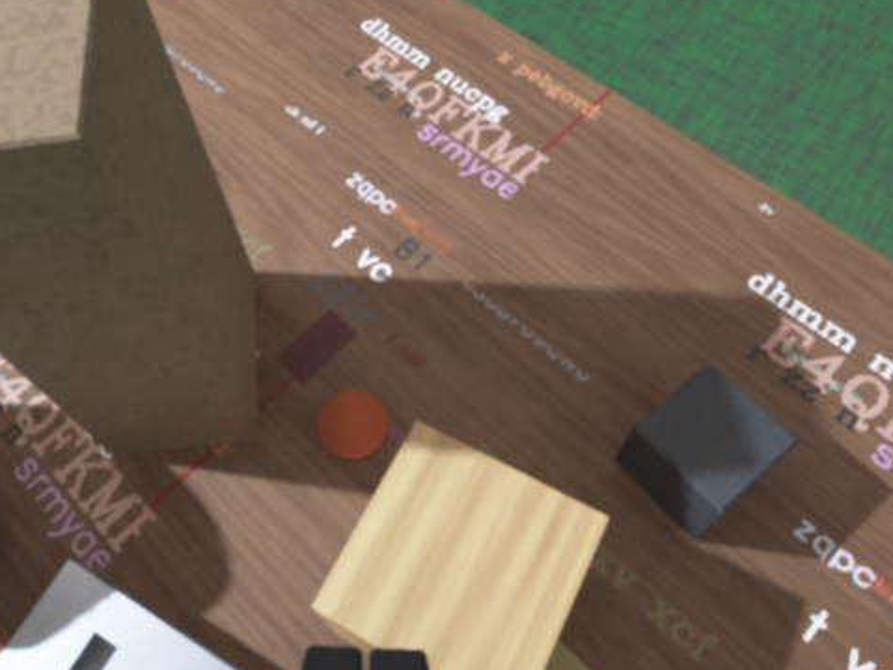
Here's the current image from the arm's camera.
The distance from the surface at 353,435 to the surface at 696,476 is 0.108 m.
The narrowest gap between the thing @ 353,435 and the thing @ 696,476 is 0.074 m.
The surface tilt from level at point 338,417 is 0 degrees.
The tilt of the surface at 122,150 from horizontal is 90 degrees.
